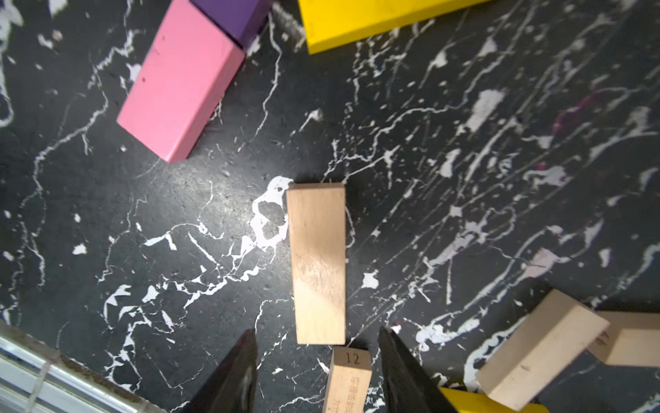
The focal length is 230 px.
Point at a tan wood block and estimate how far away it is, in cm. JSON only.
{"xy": [315, 201], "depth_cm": 11.3}
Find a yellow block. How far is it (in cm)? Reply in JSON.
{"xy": [338, 22], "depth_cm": 9.3}
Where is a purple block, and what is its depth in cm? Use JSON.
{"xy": [239, 16], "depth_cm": 9.4}
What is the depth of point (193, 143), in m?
0.119
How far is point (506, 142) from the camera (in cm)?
11.6
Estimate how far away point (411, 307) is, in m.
0.144
